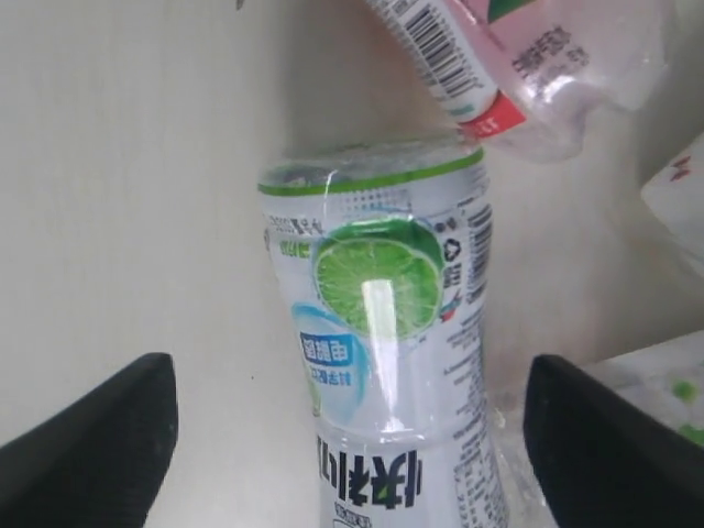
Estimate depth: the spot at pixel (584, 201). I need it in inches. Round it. 8 inches.
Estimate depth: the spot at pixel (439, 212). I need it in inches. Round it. 5 inches.
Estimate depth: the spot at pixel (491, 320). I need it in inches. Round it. 9 inches.
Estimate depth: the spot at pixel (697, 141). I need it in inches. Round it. 8 inches.
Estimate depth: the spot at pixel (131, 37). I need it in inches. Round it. 7 inches.
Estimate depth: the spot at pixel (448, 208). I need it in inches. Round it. 5 inches.
